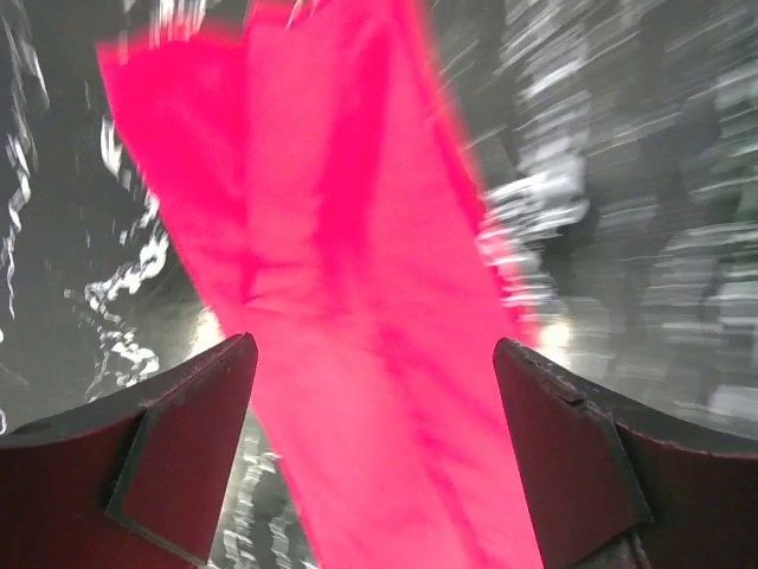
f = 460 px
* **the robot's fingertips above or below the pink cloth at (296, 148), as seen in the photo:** below
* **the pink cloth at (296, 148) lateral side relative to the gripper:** left
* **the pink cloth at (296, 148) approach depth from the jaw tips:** 0.20 m
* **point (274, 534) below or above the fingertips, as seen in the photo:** below
